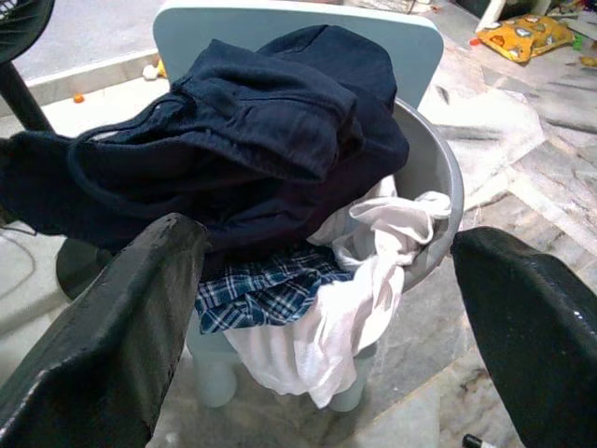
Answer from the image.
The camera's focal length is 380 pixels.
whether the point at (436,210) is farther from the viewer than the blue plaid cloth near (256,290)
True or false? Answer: true
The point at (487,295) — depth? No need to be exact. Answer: 8cm
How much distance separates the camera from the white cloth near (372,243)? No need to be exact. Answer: 32cm
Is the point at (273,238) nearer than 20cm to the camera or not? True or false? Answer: false
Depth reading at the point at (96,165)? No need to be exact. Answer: 23cm
